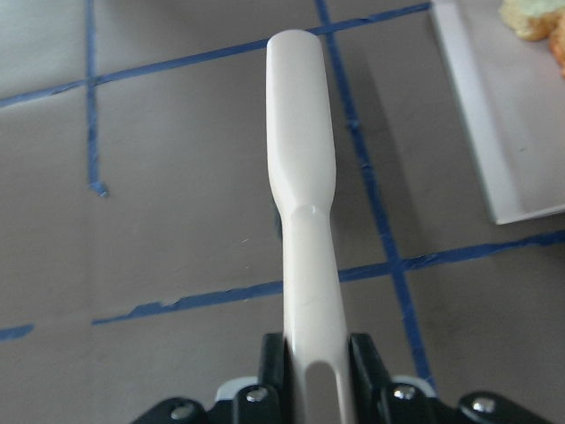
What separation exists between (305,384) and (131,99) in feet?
1.139

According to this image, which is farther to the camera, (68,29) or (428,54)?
(68,29)

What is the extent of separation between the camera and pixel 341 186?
0.345 metres

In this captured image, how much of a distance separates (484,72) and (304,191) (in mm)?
246

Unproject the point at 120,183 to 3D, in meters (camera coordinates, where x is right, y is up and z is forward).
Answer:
(-0.146, 0.026, 0.375)

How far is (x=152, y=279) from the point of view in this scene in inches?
13.53

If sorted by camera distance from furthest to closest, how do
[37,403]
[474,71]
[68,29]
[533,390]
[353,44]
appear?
[68,29] → [353,44] → [474,71] → [37,403] → [533,390]

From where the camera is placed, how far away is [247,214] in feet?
1.148

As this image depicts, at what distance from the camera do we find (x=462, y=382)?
290 millimetres

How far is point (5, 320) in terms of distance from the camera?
34.9 centimetres

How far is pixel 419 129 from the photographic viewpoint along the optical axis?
0.350 metres

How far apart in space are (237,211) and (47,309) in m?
0.179

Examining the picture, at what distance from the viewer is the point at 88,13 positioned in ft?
1.455

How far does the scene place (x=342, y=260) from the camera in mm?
327

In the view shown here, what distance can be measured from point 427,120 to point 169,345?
0.282 meters

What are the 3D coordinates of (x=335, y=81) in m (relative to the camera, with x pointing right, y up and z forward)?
(0.048, 0.118, 0.375)

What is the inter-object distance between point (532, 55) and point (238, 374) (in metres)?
0.361

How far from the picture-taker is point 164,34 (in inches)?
16.57

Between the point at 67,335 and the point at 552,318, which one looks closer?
the point at 552,318

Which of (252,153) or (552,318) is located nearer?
(552,318)

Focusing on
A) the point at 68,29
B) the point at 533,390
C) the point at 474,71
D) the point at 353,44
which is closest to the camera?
the point at 533,390

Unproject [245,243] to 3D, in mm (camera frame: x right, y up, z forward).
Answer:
(-31, -26, 343)

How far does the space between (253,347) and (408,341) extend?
4.54 inches
